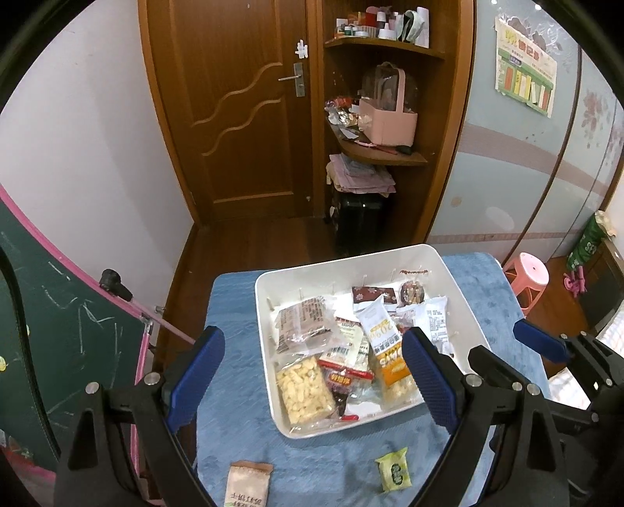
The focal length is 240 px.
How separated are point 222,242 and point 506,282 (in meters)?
1.530

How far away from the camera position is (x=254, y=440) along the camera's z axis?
0.921 feet

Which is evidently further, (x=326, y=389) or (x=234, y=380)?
(x=234, y=380)

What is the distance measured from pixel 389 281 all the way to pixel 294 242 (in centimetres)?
110.0

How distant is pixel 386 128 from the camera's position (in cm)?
75.1

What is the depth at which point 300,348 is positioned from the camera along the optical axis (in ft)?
1.000

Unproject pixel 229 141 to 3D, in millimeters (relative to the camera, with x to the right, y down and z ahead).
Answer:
(-462, -705, 1190)

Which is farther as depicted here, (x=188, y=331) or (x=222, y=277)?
(x=188, y=331)

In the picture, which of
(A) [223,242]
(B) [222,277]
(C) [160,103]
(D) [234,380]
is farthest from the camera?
(A) [223,242]

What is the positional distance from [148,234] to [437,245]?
4.672ft

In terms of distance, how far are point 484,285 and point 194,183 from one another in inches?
62.24

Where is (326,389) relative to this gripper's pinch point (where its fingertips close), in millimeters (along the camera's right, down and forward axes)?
(22, 131, 158)

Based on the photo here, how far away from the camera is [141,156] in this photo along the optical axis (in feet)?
2.914

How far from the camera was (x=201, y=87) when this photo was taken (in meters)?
0.912

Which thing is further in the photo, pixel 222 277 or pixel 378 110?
pixel 378 110

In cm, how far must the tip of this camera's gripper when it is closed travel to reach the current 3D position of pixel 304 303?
24.0

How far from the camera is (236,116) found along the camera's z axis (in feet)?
3.545

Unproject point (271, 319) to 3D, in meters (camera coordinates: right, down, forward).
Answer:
(-0.067, 0.095, 0.408)

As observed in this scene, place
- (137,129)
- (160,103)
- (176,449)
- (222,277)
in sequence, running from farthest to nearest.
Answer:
1. (160,103)
2. (137,129)
3. (222,277)
4. (176,449)

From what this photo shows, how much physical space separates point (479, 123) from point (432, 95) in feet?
0.622

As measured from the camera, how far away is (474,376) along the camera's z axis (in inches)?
2.64

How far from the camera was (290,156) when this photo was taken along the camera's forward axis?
4.312 ft

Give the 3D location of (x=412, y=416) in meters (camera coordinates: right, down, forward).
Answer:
(0.159, 0.234, 0.292)

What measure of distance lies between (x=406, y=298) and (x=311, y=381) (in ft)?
0.738

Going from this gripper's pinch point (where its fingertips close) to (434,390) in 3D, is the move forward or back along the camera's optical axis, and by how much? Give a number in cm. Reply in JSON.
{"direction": "back", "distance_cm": 5.6}

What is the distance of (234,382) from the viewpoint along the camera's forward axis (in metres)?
0.341

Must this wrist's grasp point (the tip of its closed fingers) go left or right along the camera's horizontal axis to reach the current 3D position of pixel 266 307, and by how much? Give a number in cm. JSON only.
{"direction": "left", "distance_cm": 7.2}
